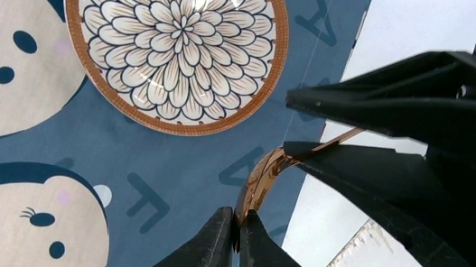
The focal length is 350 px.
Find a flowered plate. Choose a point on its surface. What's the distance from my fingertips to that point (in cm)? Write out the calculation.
Where the fingertips would meet: pixel (238, 214), depth ≈ 14.9 cm
Flowered plate: pixel (179, 32), depth ≈ 33.8 cm
Ahead = object depth − fingertip depth = 33.8 − 14.9 = 18.9 cm
Right of the fingertips ≈ -6.4 cm
Down from the fingertips ≈ -15.3 cm
Straight-line distance = √(ahead² + right² + down²) = √(18.9² + (-6.4)² + (-15.3)²) = 25.1 cm
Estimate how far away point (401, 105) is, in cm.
13.6
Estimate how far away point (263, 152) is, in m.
0.40
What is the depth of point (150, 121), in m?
0.31
